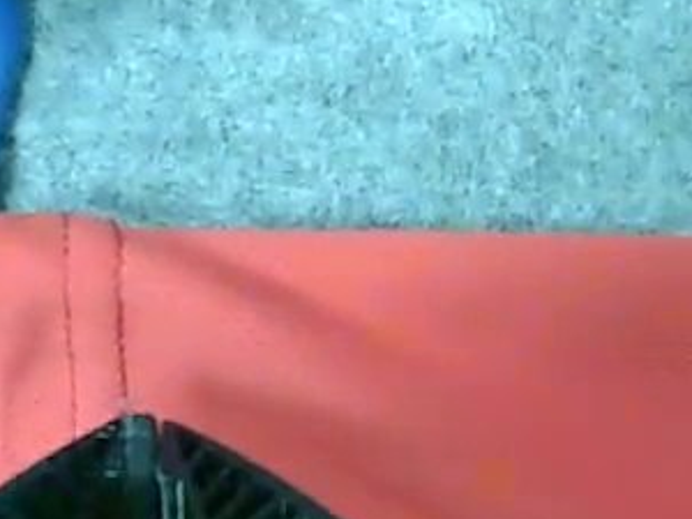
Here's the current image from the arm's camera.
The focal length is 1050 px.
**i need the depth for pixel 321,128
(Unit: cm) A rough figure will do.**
16cm

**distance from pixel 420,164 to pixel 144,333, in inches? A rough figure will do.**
2in

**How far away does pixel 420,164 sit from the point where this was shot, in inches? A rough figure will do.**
6in

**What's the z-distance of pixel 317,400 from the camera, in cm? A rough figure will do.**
14cm

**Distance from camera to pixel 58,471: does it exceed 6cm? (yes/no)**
yes

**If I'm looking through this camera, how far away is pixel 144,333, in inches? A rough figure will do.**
6in

